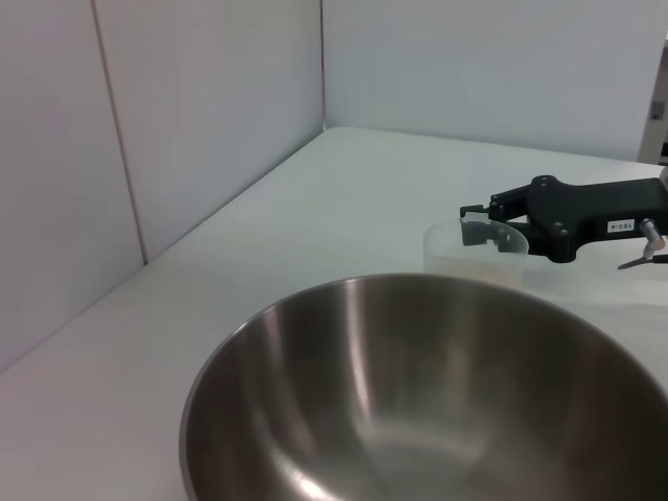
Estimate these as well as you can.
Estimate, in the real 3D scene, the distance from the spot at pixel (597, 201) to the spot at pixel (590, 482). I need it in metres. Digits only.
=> 0.216
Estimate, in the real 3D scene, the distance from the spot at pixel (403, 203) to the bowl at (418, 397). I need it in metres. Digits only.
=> 0.311
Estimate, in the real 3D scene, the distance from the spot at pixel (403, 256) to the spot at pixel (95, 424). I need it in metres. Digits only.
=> 0.290
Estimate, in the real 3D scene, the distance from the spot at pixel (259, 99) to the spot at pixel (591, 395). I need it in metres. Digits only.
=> 0.486
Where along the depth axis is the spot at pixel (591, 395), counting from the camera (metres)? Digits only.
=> 0.322
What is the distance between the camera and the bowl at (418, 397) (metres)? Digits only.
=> 0.382
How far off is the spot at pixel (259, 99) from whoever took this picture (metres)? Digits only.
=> 0.692
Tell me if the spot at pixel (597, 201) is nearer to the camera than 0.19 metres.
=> no
